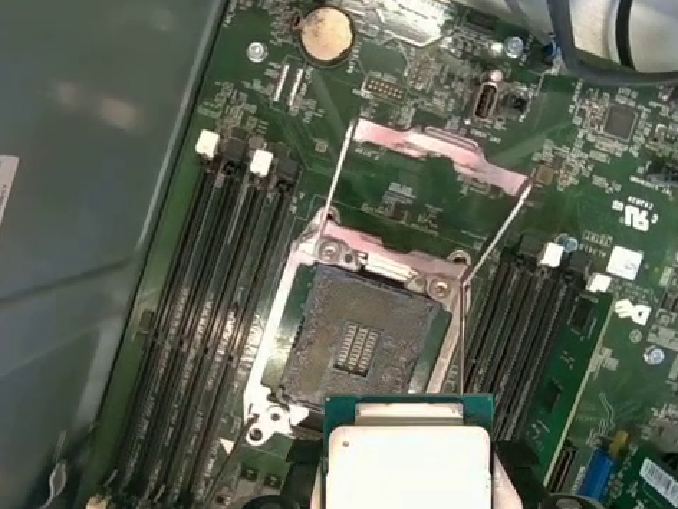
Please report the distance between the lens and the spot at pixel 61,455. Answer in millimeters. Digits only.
227
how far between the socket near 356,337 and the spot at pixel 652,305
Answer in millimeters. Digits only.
126
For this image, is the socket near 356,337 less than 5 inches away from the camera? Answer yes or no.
no
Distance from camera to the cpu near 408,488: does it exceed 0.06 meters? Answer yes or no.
yes
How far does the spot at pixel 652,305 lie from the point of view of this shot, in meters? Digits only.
0.232
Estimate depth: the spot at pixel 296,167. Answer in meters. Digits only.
0.209
